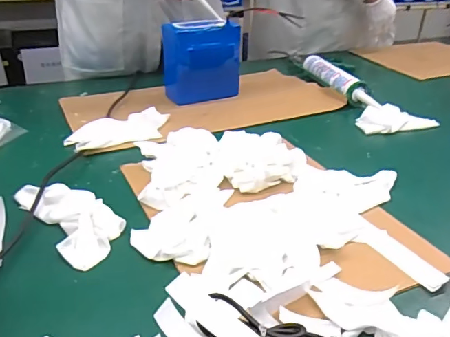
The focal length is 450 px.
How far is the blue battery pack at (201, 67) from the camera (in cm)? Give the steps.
Edges: (200, 20), (200, 101)
Physical size ≈ 16.4 cm
Apparent size = 101 − 20 = 81 px
Depth = focal length × physical size ÷ apparent size = 450 × 16.4 ÷ 81 = 91.1 cm
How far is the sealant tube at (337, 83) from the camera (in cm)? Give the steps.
Edges: (305, 58), (381, 106)
Physical size ≈ 18.6 cm
Apparent size = √((381 − 305)² + (106 − 58)²) = 90 px
Depth = focal length × physical size ÷ apparent size = 450 × 18.6 ÷ 90 = 93.0 cm
